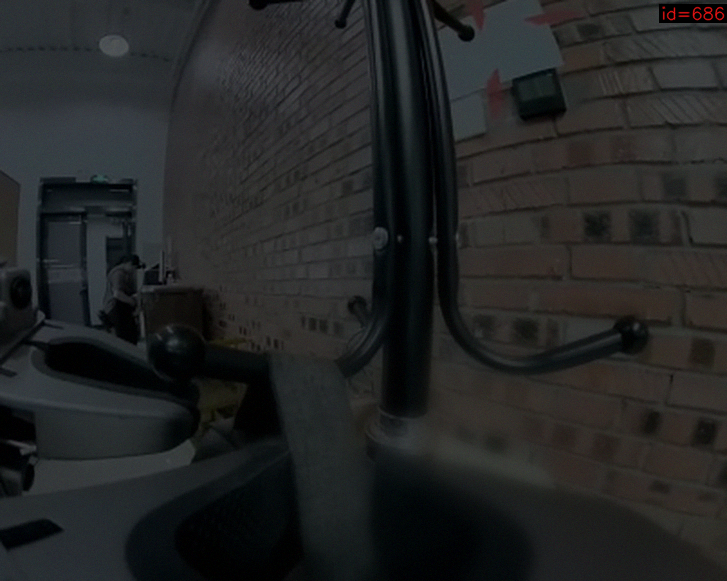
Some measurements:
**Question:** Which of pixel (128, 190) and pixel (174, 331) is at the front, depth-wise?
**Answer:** Pixel (174, 331).

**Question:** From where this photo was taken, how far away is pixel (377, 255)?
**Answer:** About 15.7 centimetres.

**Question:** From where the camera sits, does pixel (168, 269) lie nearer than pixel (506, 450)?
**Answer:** No.

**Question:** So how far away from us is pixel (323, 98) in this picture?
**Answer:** About 82.2 centimetres.

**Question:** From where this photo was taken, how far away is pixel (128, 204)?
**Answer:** About 348.9 centimetres.

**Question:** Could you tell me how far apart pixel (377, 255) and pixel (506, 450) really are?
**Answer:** About 53.0 centimetres.

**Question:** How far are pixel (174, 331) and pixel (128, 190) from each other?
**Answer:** About 530.5 centimetres.

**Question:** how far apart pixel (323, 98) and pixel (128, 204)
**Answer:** About 459.0 centimetres.

